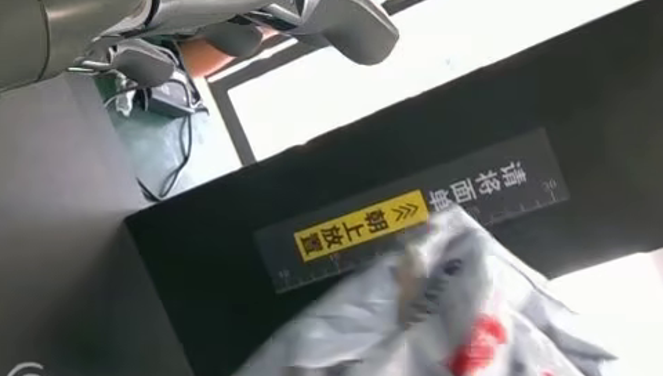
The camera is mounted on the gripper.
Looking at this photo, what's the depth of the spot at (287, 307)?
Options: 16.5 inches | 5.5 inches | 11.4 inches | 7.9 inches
16.5 inches
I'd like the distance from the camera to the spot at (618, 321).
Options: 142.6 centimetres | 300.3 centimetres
300.3 centimetres
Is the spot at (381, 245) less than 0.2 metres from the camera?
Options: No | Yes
No
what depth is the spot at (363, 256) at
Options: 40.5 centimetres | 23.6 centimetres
40.5 centimetres
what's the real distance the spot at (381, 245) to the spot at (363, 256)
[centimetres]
1.4 centimetres
